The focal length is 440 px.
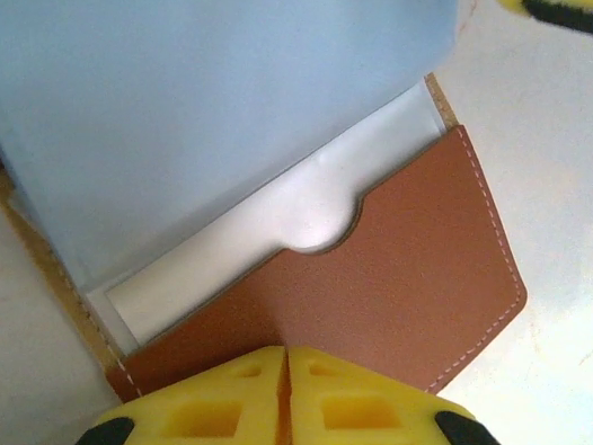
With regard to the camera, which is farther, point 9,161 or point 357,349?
point 357,349

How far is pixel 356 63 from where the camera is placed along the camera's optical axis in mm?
104

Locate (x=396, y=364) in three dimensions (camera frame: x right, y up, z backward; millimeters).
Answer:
(25, -36, -115)

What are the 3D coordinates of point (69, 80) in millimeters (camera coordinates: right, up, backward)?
(-36, 23, -68)

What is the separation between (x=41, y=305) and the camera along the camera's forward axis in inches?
2.77

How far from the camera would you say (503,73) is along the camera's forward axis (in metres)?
0.142

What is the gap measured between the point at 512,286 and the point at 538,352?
0.043m

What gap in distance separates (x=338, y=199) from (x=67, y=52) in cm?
6.5

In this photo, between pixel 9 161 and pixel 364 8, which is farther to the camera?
pixel 364 8

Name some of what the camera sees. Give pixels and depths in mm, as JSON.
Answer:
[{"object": "pale flat sheet", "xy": [242, 261], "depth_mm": 93}]

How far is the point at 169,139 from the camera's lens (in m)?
0.080

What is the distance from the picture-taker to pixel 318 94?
0.323 feet

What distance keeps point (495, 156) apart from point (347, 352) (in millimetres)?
81

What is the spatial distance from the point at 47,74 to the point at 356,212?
0.072 m

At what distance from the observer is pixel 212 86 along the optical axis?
0.270ft

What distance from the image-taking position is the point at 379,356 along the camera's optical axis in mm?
112

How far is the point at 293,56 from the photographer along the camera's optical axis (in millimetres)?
92
